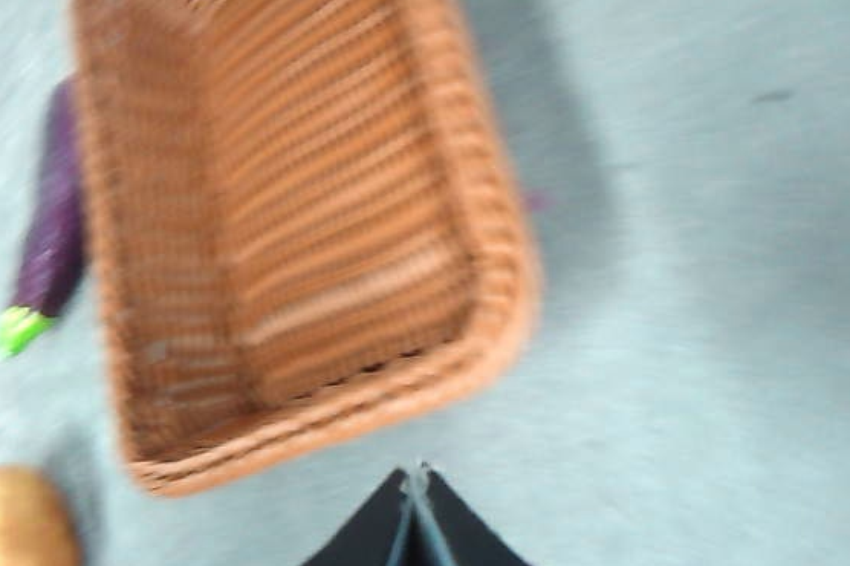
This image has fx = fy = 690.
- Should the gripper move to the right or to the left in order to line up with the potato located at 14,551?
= left
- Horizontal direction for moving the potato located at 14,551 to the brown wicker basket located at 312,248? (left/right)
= right
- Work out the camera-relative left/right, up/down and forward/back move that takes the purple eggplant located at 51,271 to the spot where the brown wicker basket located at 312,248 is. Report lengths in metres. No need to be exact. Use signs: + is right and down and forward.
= (+0.17, +0.00, -0.09)
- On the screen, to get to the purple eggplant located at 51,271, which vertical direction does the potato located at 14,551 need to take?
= up
